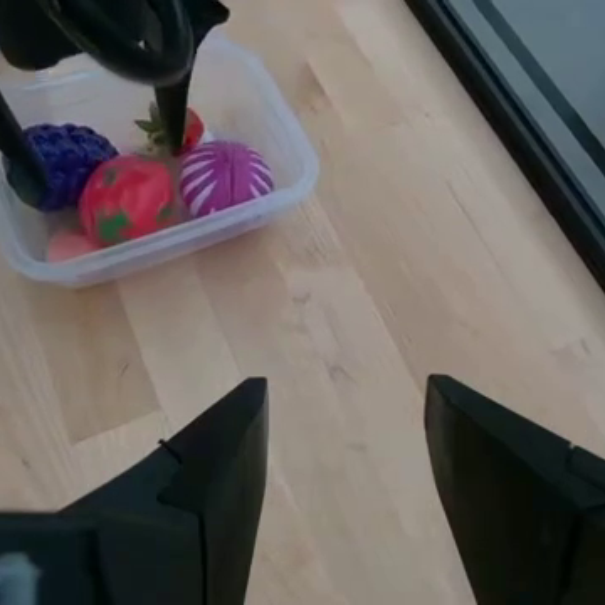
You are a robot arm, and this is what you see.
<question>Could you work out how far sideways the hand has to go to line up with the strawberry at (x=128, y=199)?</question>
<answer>97 millimeters left</answer>
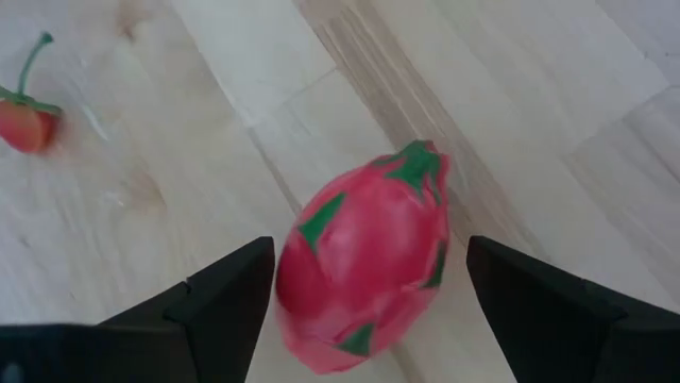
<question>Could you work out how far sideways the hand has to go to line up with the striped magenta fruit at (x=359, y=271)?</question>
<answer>6 millimeters left</answer>
